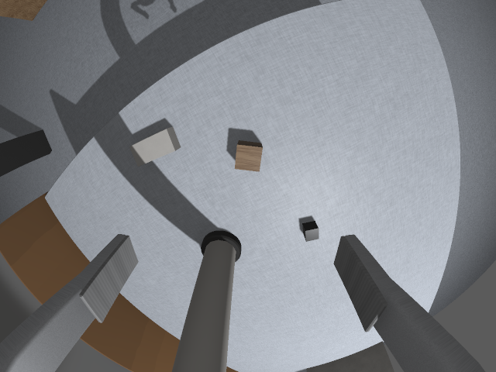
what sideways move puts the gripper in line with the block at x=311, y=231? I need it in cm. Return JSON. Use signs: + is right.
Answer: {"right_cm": 13.4}
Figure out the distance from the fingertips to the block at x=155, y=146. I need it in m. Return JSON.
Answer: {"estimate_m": 0.304}
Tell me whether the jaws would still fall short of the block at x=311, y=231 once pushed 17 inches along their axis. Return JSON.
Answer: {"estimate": false}
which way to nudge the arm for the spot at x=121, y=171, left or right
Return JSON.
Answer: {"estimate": "left"}
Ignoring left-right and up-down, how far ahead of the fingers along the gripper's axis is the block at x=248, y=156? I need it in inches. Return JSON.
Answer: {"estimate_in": 9.8}
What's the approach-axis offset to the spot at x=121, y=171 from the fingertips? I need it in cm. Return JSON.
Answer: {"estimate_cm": 29.5}
